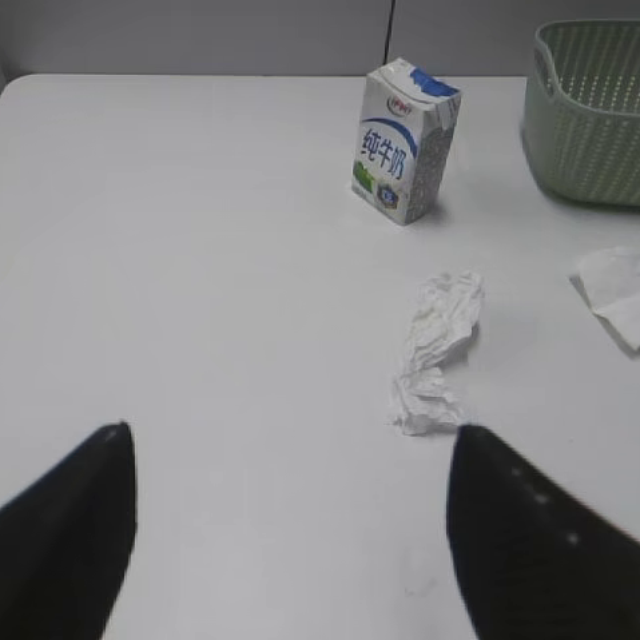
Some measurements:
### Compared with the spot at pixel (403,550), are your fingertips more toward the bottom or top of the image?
top

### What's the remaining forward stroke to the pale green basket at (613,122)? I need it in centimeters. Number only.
38.3

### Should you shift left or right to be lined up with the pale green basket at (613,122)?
right

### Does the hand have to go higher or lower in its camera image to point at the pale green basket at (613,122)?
up

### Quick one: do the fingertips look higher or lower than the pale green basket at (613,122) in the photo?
lower

